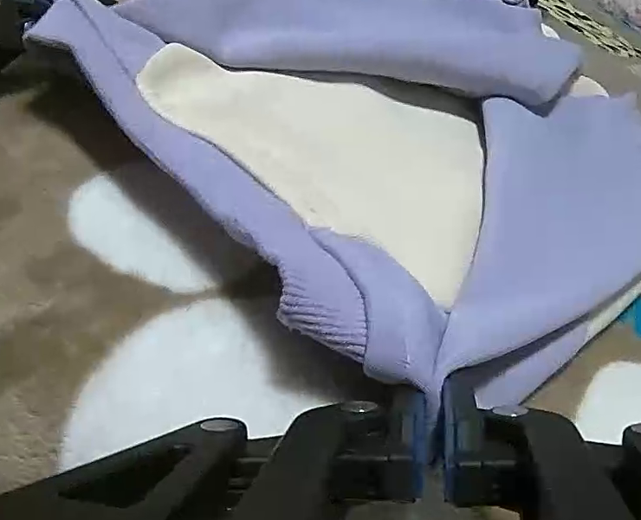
Tell me how far into the scene the spot at pixel column 550, row 478 sits, measured from the camera. Report lengths in cm. Digits only.

7.2

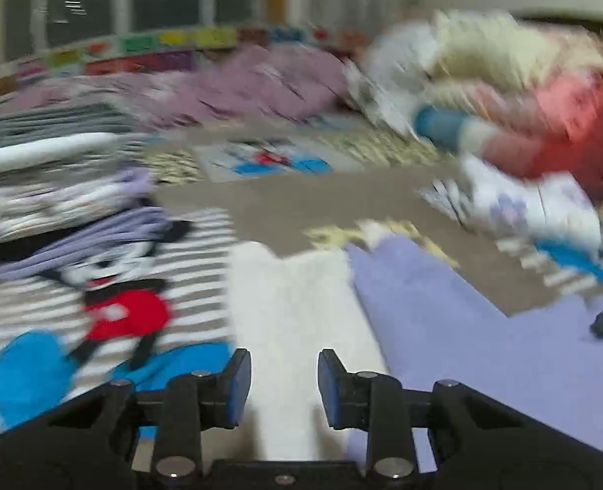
Tell me how far into the scene the spot at pixel column 450, row 355 sits, measured from the camera. Report lengths in cm. Digits only.

22.7

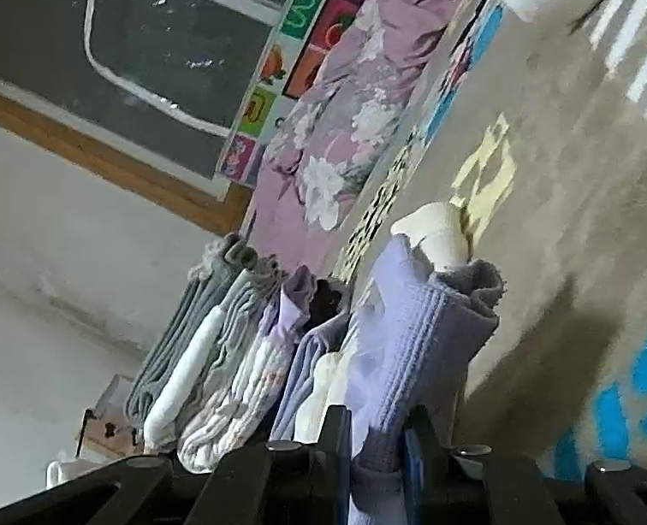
Tell me how far into the scene the spot at pixel column 479, row 191 sits, measured from the camera. Report lengths in cm. Digits only.

36.3

